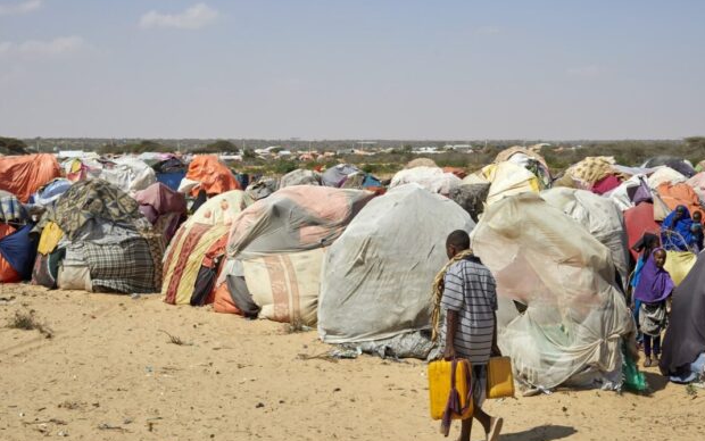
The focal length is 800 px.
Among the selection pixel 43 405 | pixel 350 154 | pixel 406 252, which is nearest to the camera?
pixel 43 405

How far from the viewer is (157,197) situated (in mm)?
12738

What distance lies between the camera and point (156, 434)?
5.67m

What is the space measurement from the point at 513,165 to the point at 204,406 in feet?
26.0

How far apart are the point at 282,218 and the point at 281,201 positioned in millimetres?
233

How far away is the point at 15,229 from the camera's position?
1160cm

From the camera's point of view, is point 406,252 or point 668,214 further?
point 668,214

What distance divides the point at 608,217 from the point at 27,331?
666cm

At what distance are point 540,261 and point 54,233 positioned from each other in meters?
7.04

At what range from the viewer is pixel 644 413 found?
6.45 meters

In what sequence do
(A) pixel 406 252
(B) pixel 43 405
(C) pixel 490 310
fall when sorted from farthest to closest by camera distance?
(A) pixel 406 252 → (B) pixel 43 405 → (C) pixel 490 310

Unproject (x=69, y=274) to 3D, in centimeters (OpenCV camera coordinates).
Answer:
(-384, 73, 1079)

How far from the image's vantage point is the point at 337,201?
9845 millimetres

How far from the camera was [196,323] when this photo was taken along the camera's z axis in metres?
9.20

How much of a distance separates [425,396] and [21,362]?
12.5ft

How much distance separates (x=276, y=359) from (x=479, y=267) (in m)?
3.27

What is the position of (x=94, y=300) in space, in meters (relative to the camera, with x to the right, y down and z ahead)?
(-3.35, 1.04, 10.34)

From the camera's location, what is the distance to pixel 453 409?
5.01m

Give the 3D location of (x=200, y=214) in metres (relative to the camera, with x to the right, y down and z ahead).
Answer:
(-2.11, -0.09, 11.09)

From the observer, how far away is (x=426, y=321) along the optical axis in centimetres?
799

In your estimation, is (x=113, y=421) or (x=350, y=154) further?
(x=350, y=154)

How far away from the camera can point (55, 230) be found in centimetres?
1107

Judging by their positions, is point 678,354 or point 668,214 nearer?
point 678,354
